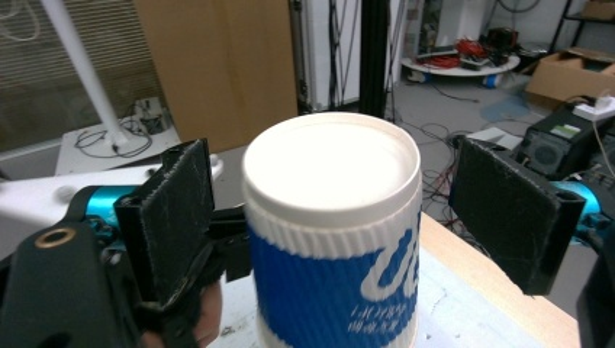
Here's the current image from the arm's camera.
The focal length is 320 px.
1. Which of the surface at (543,64) or the surface at (473,77) is the shorter distance from the camera?
[A] the surface at (543,64)
[B] the surface at (473,77)
A
2. Can you tell if the surface at (512,89) is more than 18 ft away from the camera?
[A] No
[B] Yes
A
3. What's the z-distance of the surface at (578,58) from the camera?
[A] 12.1 ft
[B] 6.7 ft
B
4. Can you tell if the surface at (325,63) is more than 14 ft away from the camera?
[A] No
[B] Yes
A
5. Compare the surface at (541,229) with the surface at (557,18): which one is closer to the camera?
[A] the surface at (541,229)
[B] the surface at (557,18)
A
